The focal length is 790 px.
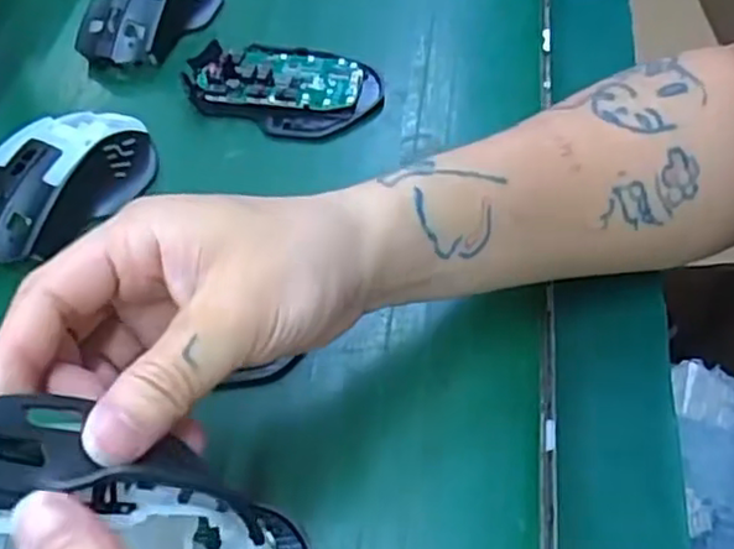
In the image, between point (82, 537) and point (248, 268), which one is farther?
point (248, 268)

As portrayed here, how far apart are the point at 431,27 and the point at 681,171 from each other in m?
0.239

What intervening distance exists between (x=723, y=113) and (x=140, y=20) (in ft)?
1.120

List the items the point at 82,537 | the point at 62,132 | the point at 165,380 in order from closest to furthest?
the point at 82,537, the point at 165,380, the point at 62,132

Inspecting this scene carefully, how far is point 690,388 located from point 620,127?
0.755 feet

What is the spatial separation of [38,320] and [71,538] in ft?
0.221

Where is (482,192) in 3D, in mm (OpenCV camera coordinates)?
(43, -31, 297)

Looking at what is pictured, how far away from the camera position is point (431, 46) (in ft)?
1.628

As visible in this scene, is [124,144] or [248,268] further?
[124,144]

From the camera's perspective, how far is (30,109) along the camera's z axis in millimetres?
523

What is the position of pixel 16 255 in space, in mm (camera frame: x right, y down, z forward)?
(-176, -10, 391)

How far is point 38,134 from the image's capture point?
1.361 ft

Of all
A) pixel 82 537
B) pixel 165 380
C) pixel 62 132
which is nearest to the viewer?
pixel 82 537

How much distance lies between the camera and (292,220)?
0.253 meters

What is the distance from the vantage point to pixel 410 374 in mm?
380

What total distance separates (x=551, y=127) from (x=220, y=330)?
0.554 ft

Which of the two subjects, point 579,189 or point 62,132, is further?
point 62,132

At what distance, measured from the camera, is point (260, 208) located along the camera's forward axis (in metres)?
0.256

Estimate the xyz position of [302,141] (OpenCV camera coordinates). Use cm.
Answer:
(-3.7, -7.6, 44.8)

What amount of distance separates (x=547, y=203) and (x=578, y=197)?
0.61 inches

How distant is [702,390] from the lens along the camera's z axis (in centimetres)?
48.4

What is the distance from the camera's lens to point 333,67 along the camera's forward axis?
47.0cm

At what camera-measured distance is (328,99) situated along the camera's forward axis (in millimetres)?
454
